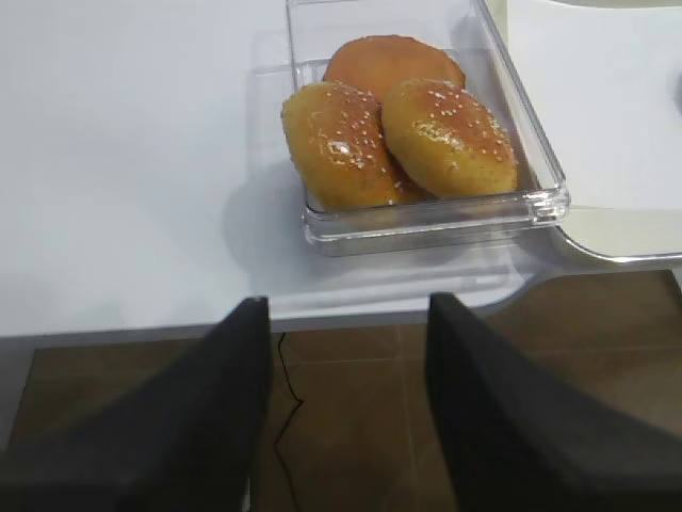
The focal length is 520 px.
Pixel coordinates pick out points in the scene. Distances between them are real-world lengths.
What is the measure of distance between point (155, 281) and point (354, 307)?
0.111 meters

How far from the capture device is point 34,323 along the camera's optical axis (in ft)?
0.904

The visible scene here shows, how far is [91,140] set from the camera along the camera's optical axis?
1.147 feet

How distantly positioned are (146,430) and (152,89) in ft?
1.169

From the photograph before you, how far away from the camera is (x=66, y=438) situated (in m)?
0.062

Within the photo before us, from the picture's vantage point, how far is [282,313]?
27.3 cm

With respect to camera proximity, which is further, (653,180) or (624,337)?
(624,337)

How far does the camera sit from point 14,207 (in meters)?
0.319

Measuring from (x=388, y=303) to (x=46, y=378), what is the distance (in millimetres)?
1089

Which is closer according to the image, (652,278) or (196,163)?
(196,163)

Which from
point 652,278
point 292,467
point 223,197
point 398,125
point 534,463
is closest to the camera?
point 534,463

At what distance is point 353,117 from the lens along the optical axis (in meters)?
0.259

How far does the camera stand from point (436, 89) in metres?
0.262

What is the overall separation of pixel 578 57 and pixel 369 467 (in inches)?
32.62

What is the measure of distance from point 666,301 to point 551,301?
9.70 inches

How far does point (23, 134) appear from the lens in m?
0.354

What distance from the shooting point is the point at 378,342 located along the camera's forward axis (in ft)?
3.628

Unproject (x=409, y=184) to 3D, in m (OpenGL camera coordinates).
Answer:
(0.034, 0.024, -0.265)

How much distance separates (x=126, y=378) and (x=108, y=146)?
2.890 feet

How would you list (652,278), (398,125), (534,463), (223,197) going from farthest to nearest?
(652,278) → (223,197) → (398,125) → (534,463)

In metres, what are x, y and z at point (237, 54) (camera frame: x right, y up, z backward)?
(-0.079, 0.134, -0.396)

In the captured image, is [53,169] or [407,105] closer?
[407,105]

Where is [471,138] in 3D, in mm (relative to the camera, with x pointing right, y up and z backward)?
(62, 45, -250)
